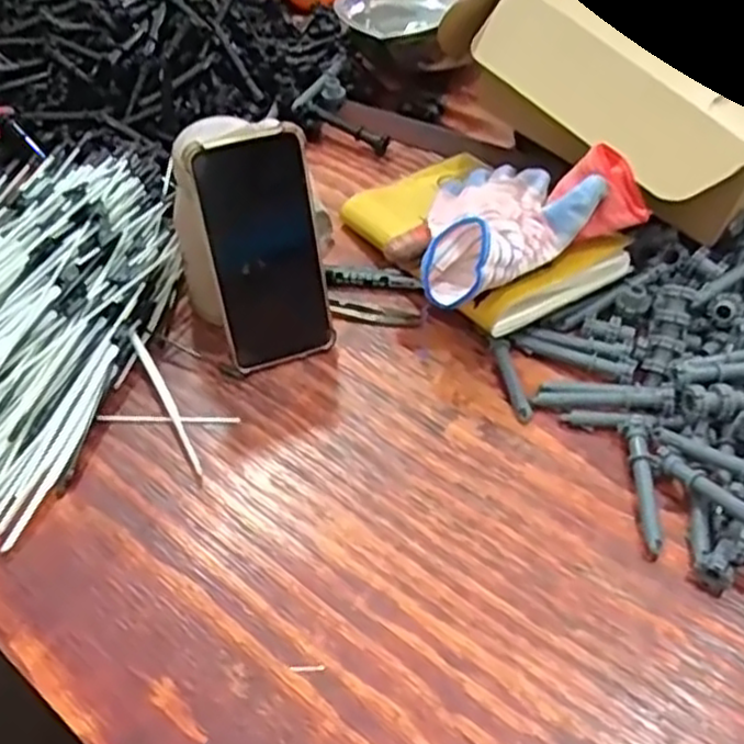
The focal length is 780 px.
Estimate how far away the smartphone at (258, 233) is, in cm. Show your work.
Opposite edges: (239, 132), (295, 359)
Actual span parallel to the image plane ≈ 16.0 cm
Apparent span = √((295 − 239)² + (359 − 132)²) = 234 px
Depth = focal length × actual span ÷ apparent span = 780 × 16.0 ÷ 234 = 53.3 cm
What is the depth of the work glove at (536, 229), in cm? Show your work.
Opposite edges: (420, 268), (631, 170)
Actual span parallel to the image plane ≈ 17.2 cm
Apparent span = √((631 − 420)² + (268 − 170)²) = 233 px
Depth = focal length × actual span ÷ apparent span = 780 × 17.2 ÷ 233 = 57.6 cm
